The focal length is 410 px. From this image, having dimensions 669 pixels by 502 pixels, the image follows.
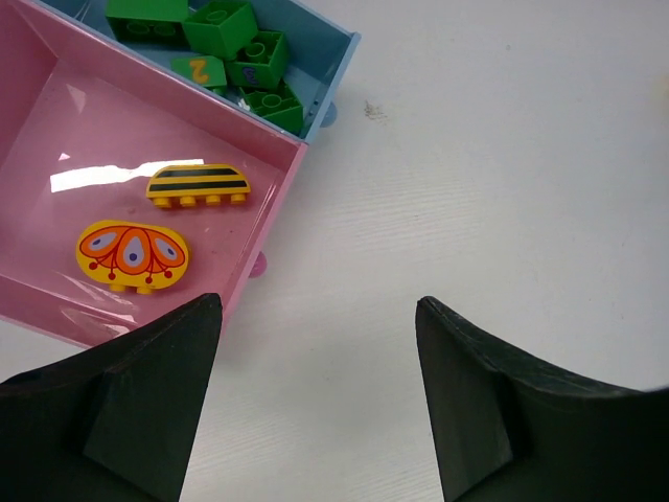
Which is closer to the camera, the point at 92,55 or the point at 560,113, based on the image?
the point at 92,55

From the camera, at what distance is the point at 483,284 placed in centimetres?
34.4

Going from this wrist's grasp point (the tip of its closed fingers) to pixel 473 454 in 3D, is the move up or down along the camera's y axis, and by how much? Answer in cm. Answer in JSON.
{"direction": "down", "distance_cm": 2.6}

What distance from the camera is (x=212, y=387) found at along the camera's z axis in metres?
0.291

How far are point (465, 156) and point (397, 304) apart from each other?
0.135 meters

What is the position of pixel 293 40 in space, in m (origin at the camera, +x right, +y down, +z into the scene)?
(-0.024, -0.142, 0.266)

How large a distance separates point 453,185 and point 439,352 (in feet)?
0.809

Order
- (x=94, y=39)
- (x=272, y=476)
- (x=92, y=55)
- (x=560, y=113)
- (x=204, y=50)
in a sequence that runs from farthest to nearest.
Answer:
(x=560, y=113), (x=272, y=476), (x=204, y=50), (x=92, y=55), (x=94, y=39)

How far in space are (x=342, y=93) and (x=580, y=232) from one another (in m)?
0.248

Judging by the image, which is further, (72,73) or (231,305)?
(72,73)

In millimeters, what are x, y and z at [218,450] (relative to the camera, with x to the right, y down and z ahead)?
(-80, 139, 292)

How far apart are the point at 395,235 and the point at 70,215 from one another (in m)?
0.229

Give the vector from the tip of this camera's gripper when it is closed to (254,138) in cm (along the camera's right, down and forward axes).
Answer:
(-4.1, -9.0, 10.1)

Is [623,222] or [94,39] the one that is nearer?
[94,39]

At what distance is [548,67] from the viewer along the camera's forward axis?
0.357 metres

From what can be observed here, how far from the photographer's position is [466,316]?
13.40 inches

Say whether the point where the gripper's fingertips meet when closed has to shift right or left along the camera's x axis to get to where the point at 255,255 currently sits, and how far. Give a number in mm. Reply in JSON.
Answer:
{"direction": "left", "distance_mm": 35}

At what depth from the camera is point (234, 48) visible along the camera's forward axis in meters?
0.247

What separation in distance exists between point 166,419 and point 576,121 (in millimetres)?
407

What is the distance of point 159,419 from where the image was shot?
9.9 centimetres

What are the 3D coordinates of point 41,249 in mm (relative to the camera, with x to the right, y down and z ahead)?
(-185, -5, 259)

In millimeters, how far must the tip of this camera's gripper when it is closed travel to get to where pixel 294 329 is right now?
161

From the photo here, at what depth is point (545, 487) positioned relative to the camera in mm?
64

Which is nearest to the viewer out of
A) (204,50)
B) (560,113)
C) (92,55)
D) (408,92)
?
(92,55)

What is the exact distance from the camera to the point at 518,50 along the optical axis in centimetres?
35.0

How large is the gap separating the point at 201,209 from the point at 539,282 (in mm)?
289

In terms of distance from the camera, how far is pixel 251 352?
297 mm
